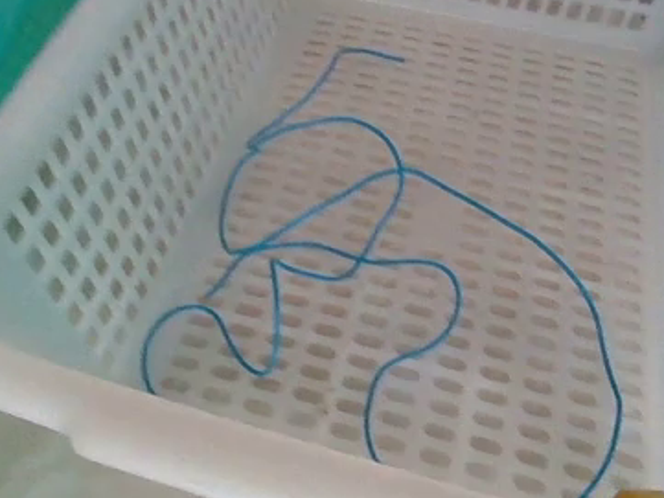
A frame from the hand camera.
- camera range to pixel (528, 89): 14.9 in
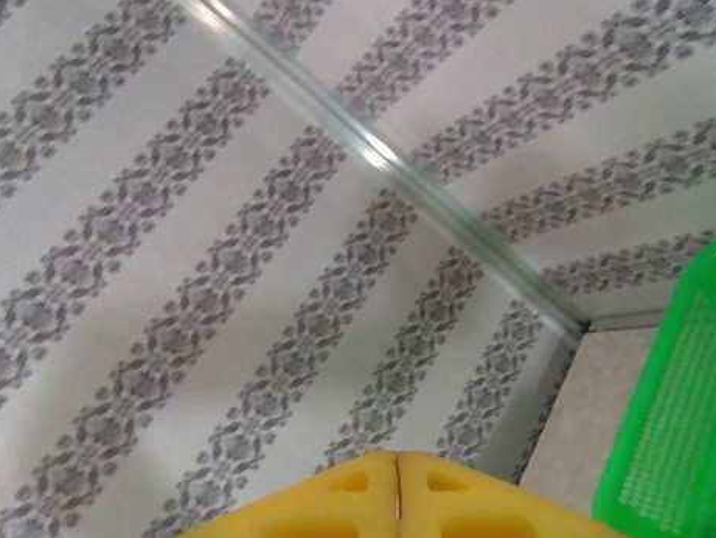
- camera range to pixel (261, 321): 30.6 in
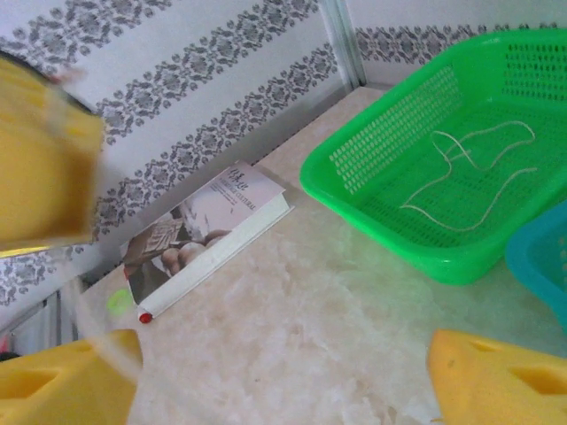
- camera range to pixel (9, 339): 23.9 in
